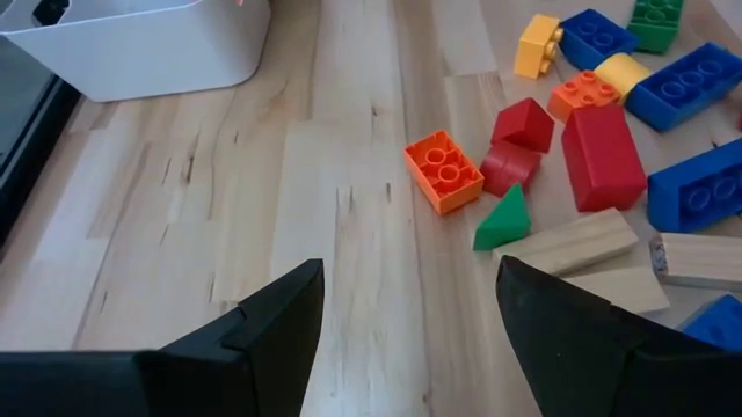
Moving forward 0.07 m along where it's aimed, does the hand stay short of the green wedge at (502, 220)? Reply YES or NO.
YES
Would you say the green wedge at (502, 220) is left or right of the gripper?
Right
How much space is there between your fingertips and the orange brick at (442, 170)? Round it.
14 cm
